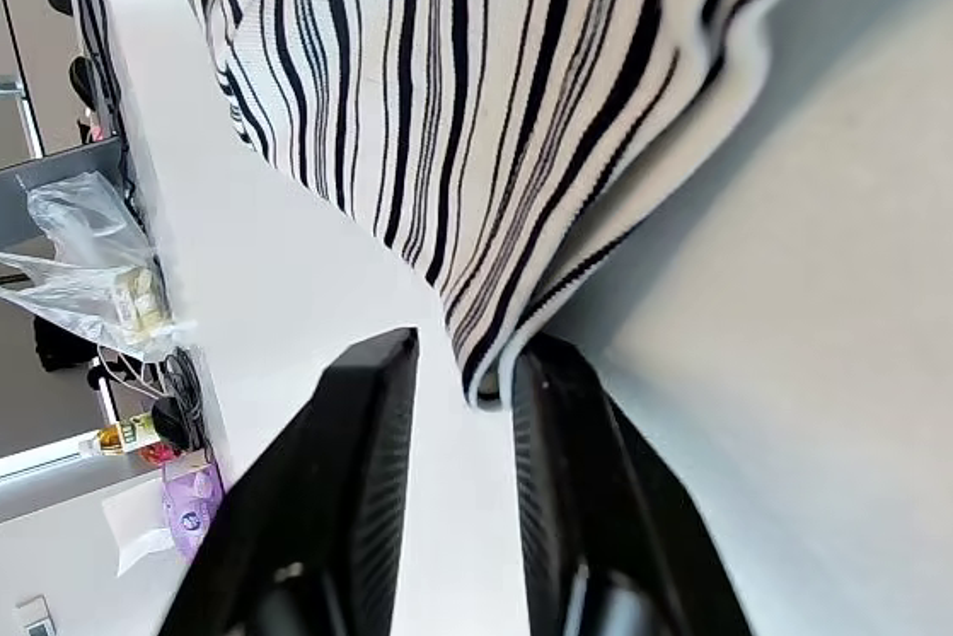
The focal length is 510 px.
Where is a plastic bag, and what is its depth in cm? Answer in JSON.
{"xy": [98, 290], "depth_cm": 66.0}
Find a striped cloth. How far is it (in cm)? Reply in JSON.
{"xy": [493, 69], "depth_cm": 8.7}
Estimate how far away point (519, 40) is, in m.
0.08
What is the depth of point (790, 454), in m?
0.07
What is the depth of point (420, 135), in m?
0.11
